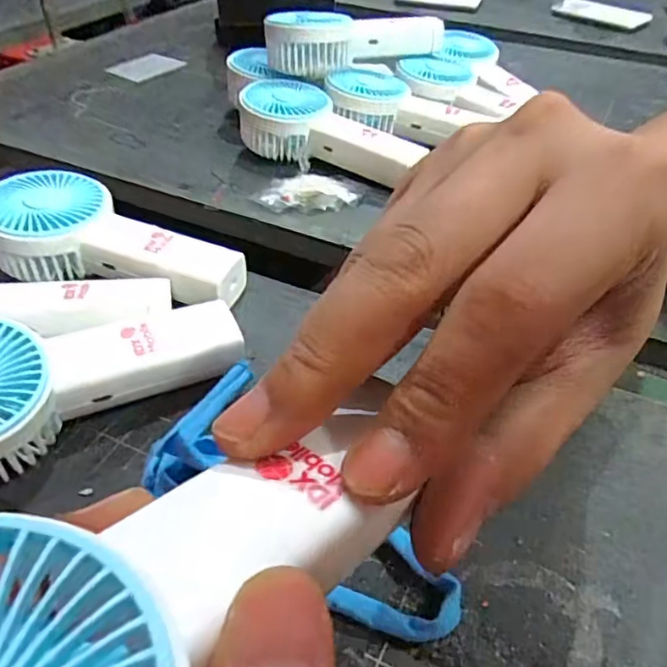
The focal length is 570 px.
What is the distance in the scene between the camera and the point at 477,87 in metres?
0.452

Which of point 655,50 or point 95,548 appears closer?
point 95,548

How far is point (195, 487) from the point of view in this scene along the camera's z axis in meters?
0.106

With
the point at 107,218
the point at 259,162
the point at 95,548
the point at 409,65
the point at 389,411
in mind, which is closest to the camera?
the point at 95,548

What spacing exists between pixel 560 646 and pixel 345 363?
0.135 metres

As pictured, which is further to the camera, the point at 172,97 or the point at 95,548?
the point at 172,97

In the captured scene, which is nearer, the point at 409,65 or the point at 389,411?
the point at 389,411

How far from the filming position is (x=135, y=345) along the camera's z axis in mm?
238

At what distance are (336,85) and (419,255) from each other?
348mm

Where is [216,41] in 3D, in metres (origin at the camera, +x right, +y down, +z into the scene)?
(-0.120, -0.298, 0.602)

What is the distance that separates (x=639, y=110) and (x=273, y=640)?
1.852ft

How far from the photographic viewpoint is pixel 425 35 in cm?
47.5

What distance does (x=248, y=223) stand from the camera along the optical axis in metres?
0.369

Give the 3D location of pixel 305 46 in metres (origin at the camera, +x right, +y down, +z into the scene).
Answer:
(-0.020, -0.202, 0.413)

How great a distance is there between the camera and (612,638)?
180mm

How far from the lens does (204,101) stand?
0.498 meters

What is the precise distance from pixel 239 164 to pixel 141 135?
0.310 feet

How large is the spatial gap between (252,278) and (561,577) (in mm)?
209

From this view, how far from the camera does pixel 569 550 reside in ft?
0.664

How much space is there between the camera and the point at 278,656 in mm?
80

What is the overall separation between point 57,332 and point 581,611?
0.732 ft

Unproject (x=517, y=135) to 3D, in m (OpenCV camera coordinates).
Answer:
(0.041, -0.044, 0.129)

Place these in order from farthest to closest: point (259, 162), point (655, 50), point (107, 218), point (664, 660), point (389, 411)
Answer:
point (655, 50)
point (259, 162)
point (107, 218)
point (664, 660)
point (389, 411)
